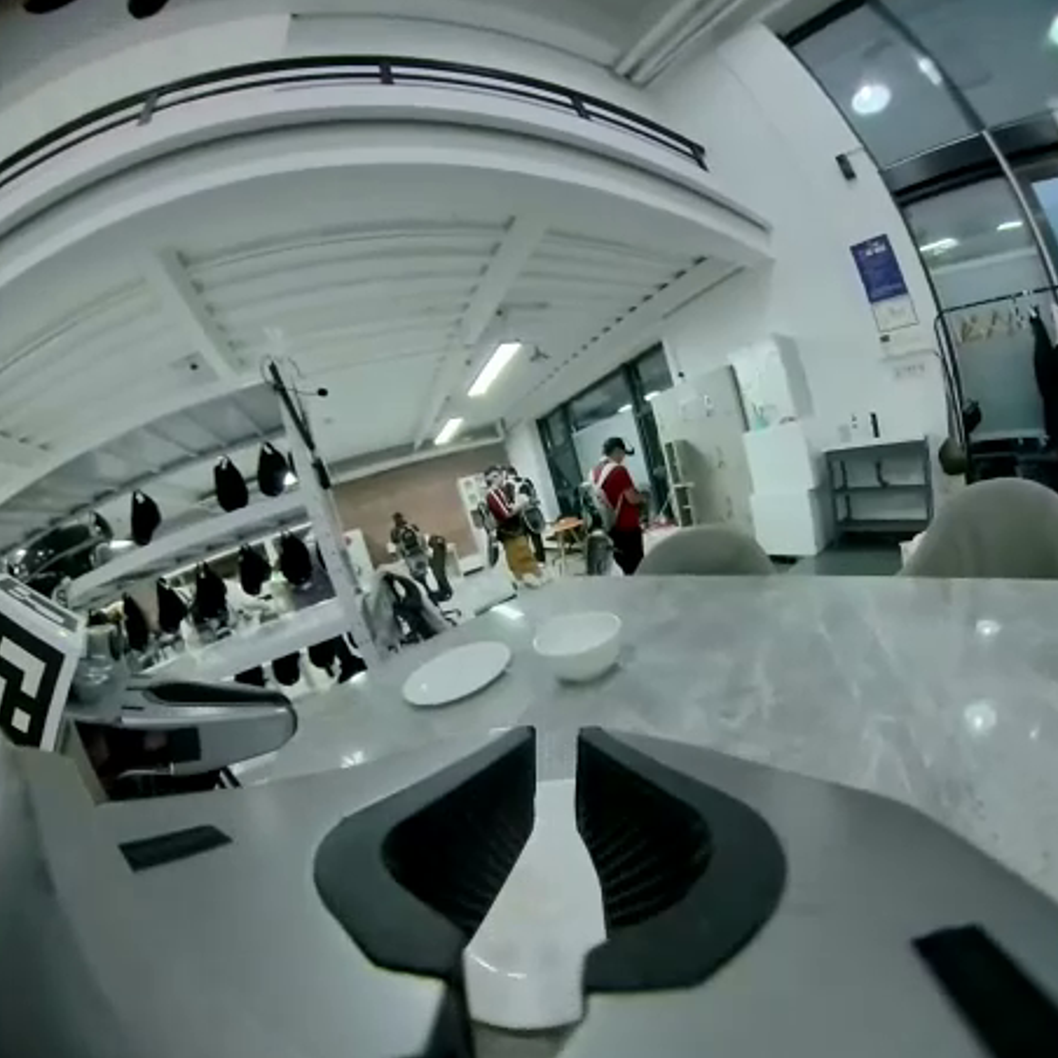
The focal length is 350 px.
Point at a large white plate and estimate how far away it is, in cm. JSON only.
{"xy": [452, 677], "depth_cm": 45.7}
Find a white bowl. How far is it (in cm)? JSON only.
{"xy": [581, 651], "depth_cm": 34.1}
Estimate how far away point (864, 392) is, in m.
1.957
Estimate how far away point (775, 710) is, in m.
0.242
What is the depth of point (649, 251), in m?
2.306
